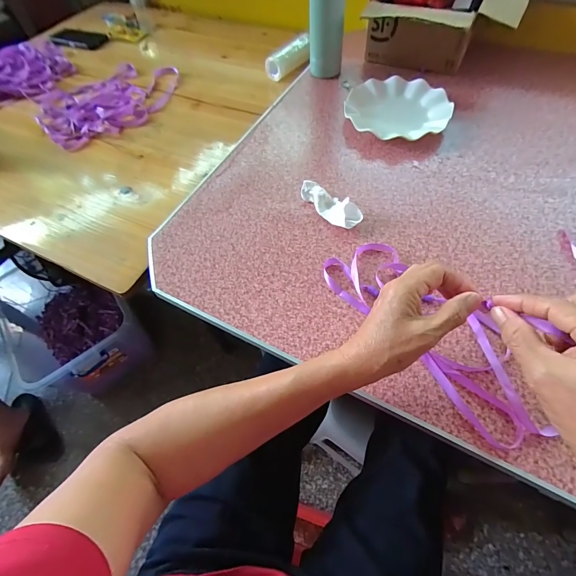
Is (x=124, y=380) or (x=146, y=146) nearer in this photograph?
(x=146, y=146)

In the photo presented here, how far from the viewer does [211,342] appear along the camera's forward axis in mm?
1109

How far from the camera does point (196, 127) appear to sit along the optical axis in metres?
0.654

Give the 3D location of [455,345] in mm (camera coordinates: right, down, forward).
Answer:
(192, 66, 366)

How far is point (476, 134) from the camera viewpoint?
0.548 meters

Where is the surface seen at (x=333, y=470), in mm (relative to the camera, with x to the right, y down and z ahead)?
(133, 538, 940)

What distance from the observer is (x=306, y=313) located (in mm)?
399

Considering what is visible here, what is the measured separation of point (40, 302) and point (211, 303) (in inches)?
43.87

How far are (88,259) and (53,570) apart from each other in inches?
15.98

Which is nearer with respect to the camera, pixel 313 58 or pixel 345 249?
pixel 345 249

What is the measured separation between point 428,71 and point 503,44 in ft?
0.752

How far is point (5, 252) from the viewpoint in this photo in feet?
3.344

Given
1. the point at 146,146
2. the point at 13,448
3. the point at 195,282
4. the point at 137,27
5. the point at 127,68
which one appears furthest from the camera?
the point at 13,448

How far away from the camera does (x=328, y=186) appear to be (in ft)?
1.665

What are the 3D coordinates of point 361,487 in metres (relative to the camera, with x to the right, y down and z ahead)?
(0.121, 0.329, 0.527)

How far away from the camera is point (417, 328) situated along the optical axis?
267 mm

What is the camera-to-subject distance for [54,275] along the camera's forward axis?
36.29 inches

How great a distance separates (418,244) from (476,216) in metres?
0.101

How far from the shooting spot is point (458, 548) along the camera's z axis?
81.9cm

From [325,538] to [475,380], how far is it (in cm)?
33.1

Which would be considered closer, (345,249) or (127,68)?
(345,249)

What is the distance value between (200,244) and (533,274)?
1.461 feet

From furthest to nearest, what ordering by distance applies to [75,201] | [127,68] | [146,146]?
1. [127,68]
2. [146,146]
3. [75,201]
